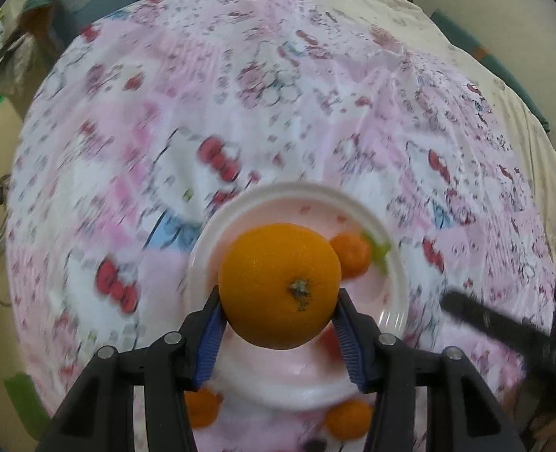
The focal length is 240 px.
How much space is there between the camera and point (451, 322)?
22.8cm

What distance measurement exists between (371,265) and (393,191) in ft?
0.325

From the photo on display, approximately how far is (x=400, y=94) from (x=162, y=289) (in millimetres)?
459

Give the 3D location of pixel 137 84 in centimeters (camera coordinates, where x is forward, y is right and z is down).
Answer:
(21.8, -17.3, -17.5)

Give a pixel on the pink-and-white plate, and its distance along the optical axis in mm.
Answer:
[394, 289], 207 mm

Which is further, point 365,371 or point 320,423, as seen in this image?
point 320,423

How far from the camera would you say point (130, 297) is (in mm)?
157

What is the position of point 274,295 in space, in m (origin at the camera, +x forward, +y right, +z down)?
(0.087, -0.001, 0.026)

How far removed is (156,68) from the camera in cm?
23.3

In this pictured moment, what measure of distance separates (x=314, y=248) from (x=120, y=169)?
0.199m

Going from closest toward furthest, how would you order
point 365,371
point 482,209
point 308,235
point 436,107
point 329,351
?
point 365,371
point 308,235
point 329,351
point 482,209
point 436,107

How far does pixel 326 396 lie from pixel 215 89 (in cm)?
35.1

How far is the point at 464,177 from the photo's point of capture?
11.87 inches

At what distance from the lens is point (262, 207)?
0.210 meters

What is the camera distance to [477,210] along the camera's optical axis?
269 mm

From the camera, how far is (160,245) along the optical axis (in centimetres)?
18.3

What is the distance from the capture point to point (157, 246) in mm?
181

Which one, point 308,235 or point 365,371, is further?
point 308,235

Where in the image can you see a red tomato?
[330,339]
